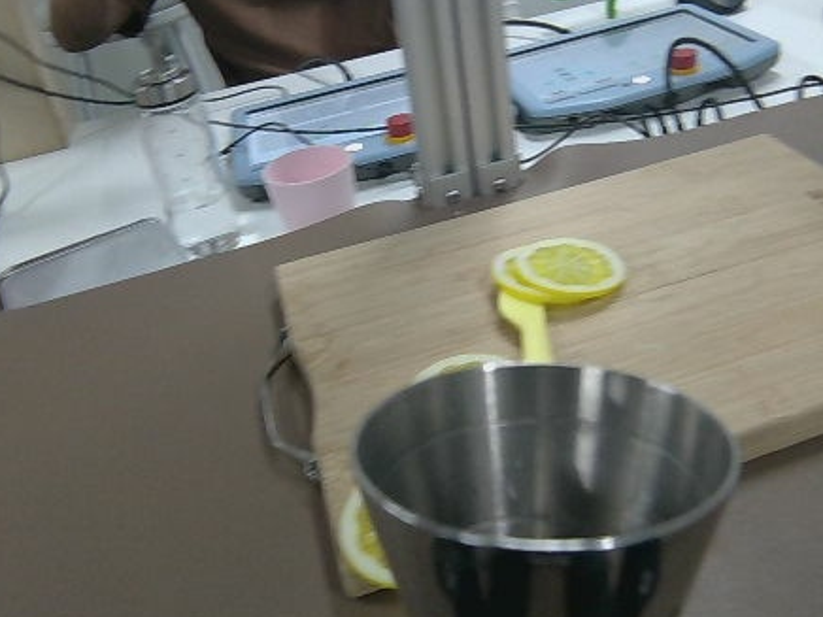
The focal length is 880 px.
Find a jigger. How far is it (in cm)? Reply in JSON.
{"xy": [546, 499], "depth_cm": 20.2}
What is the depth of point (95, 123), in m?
1.179
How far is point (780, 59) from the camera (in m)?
1.003
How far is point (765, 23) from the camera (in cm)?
112.1
